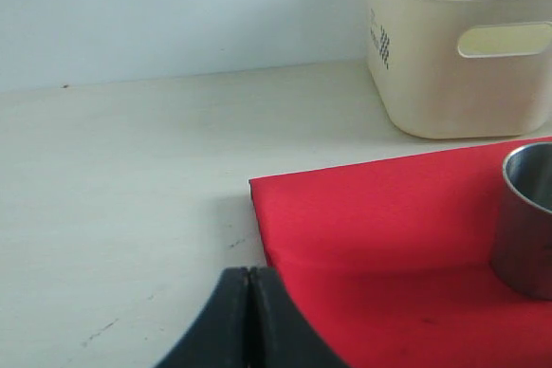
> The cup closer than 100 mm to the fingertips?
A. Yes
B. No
B
